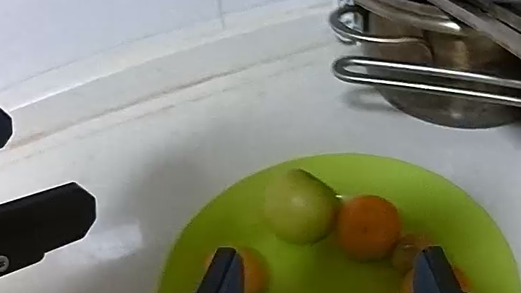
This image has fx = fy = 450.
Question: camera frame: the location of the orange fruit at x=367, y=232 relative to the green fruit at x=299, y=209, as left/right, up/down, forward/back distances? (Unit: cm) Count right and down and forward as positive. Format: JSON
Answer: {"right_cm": 4.1, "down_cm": 1.3, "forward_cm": -0.8}

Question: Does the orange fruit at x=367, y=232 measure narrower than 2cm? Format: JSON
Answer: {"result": false}

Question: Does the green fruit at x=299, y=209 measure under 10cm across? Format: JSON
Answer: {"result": true}

